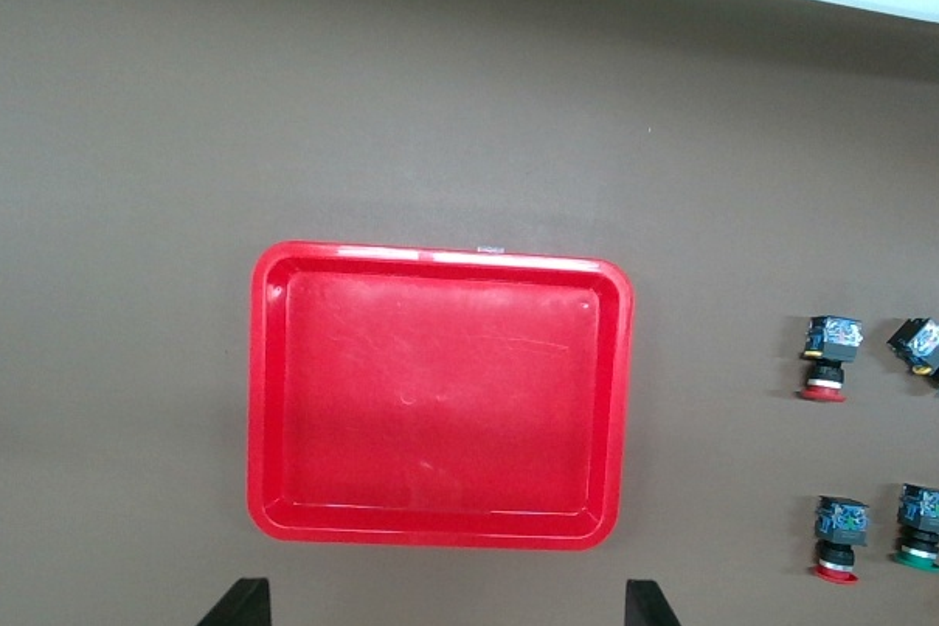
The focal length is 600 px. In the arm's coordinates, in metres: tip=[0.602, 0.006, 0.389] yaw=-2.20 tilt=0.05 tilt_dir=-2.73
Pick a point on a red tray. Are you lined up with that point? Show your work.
Red tray: at (440, 390)
Where the gripper would land: (457, 384)
Gap right in the image ≈ -0.016 m
Gap up in the image ≈ -0.005 m
Image right, in the arm's axes = (cos(yaw), sin(yaw)) = (cos(-2.20), sin(-2.20)) = (-0.589, -0.808)
Image up, in the arm's axes = (-sin(yaw), cos(yaw)) = (0.808, -0.589)
Move = gap right × image right + gap up × image up = -0.016 × (-0.589, -0.808) + (-0.005) × (0.808, -0.589) = (0.005, 0.016) m
Goal = tip + move = (0.602, 0.006) + (0.005, 0.016) = (0.607, 0.022) m
Length of the move = √(0.005² + 0.016²) = 0.017 m
Lined up (within 0.02 m)? 0.017 < 0.02, so yes
